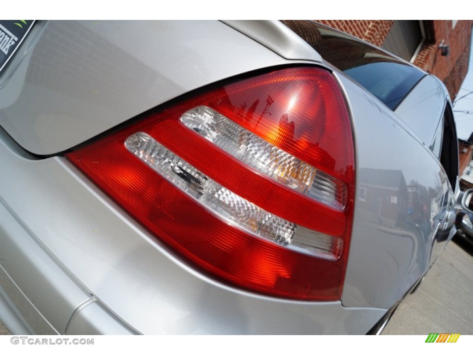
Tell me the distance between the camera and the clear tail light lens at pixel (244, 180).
62.7 cm
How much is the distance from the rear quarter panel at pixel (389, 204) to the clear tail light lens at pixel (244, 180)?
24.5 cm
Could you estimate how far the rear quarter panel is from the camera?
73.0 cm
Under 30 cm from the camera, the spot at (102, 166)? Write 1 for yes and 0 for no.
0
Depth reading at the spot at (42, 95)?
70.6 cm
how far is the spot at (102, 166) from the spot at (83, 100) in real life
9.4 cm
